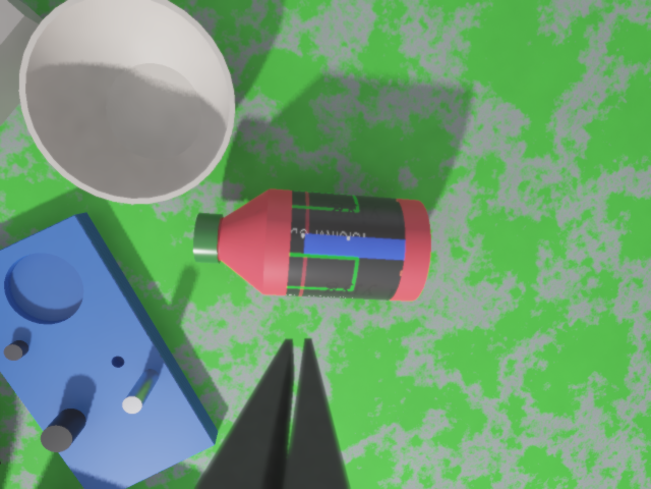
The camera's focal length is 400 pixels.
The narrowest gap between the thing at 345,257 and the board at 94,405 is 58mm.
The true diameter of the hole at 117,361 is 8mm.
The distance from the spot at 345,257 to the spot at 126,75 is 175mm.
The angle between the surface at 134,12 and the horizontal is 73°.
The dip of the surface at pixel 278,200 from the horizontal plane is 59°.
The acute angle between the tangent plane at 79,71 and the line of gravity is 36°.
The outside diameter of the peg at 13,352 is 11mm.
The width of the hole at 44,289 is 47mm.
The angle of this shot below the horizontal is 78°.
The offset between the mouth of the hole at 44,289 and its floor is 6mm.
